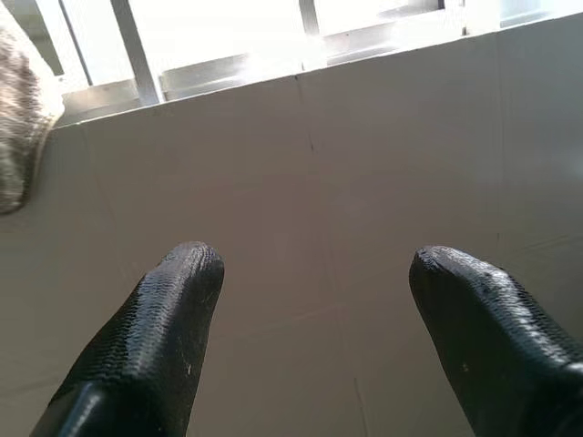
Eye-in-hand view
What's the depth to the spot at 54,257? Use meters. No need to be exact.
0.32 m.
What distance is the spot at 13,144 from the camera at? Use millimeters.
Estimated at 286 mm.
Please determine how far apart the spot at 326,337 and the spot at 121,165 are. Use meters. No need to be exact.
Estimated: 0.26 m.
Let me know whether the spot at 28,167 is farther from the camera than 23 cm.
yes
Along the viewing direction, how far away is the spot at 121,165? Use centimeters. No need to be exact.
Somewhere near 31 cm.
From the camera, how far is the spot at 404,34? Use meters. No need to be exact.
0.38 m.
